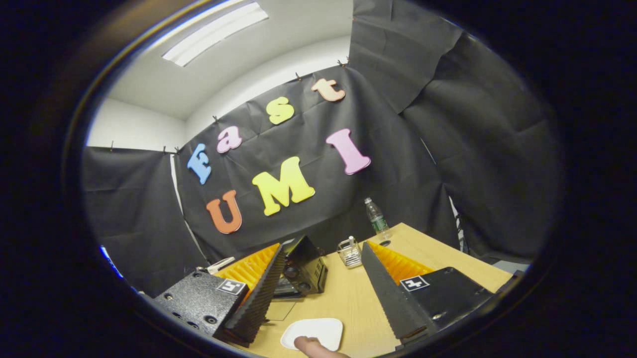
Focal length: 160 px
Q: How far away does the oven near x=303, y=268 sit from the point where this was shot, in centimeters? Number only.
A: 38.5
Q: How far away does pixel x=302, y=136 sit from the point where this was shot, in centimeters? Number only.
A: 102.1
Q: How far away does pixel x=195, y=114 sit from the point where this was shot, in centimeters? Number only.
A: 138.5
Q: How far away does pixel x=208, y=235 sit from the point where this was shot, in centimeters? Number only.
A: 92.0
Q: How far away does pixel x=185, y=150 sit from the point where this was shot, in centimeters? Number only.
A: 108.2
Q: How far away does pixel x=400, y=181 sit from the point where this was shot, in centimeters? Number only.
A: 85.2
